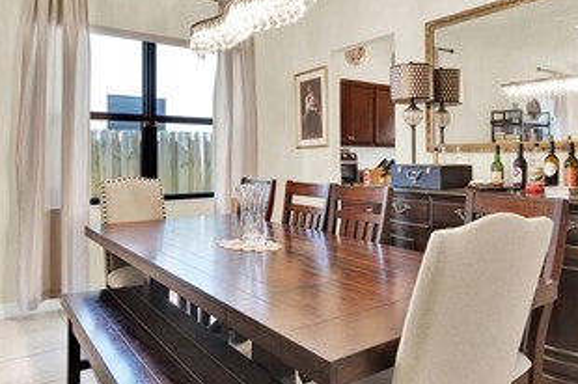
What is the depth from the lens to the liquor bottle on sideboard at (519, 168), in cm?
270.9
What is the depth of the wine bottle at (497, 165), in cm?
279.5
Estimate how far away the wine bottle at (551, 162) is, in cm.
258.2
